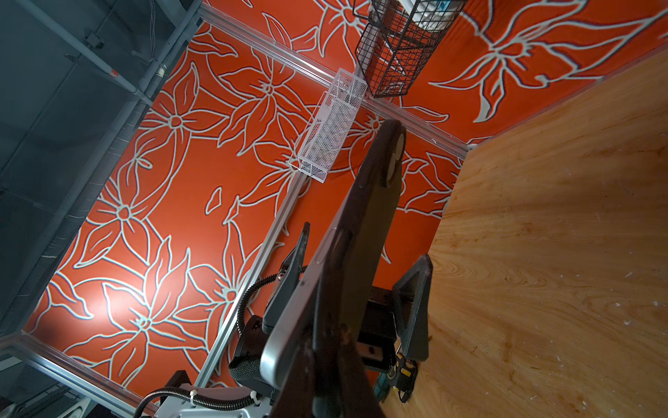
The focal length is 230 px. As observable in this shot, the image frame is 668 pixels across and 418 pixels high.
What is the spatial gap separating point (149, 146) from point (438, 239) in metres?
0.887

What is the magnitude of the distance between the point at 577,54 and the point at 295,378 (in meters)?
0.606

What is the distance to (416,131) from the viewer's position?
2.471 ft

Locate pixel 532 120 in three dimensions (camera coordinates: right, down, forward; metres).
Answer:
(0.434, -0.161, 0.492)

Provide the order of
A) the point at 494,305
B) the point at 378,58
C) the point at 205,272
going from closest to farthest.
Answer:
1. the point at 494,305
2. the point at 378,58
3. the point at 205,272

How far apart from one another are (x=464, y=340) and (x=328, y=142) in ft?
1.589

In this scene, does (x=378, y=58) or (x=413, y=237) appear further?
(x=413, y=237)

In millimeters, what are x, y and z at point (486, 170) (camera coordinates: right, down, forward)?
(392, -73, 571)

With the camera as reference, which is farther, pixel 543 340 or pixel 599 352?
pixel 543 340

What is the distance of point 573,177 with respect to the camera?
35.0 cm

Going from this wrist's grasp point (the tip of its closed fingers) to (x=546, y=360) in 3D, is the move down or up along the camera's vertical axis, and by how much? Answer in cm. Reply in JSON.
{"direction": "down", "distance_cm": 12.6}

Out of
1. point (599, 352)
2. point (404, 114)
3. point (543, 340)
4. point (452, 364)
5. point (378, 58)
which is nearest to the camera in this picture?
point (599, 352)

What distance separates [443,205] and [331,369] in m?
0.764

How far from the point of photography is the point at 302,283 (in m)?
0.100

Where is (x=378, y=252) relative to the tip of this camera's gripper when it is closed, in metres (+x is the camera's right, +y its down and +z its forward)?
(0.031, -0.024, 0.038)

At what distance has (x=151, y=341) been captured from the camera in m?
0.653

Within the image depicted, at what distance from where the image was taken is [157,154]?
2.331 ft

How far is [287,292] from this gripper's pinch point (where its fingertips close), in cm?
9.6

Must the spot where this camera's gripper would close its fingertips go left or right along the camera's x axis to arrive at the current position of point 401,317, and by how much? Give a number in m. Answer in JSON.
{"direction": "right", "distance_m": 0.069}

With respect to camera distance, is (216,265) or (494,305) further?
(216,265)

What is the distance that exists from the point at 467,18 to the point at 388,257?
0.557 metres

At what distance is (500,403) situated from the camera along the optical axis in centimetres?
30.6

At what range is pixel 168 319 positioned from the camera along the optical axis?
2.170ft

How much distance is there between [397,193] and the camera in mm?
142

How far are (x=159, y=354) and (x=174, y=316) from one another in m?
0.099

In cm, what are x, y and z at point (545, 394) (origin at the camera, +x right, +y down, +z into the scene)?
(24.9, 20.3, 26.5)

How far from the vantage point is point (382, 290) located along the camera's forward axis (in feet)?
0.793
